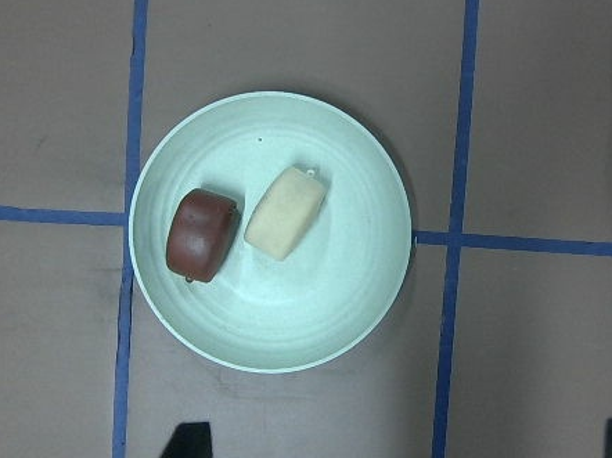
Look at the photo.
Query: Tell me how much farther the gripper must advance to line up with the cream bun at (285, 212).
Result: 29.0 cm along the approach axis.
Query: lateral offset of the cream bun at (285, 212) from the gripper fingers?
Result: Estimate: 6.0 cm left.
